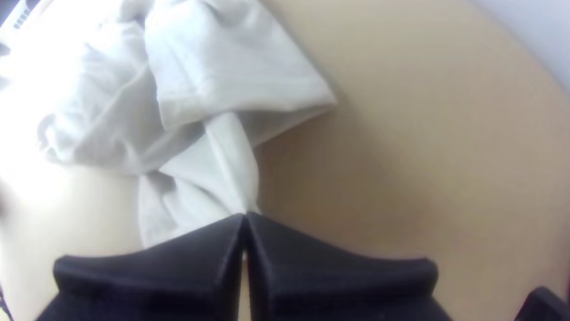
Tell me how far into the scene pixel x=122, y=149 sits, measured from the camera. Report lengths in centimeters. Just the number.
19.4

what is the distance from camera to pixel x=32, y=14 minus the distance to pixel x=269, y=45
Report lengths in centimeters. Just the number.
12.6

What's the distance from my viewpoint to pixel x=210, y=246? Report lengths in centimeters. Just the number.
6.4

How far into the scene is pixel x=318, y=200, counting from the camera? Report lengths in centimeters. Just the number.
20.9

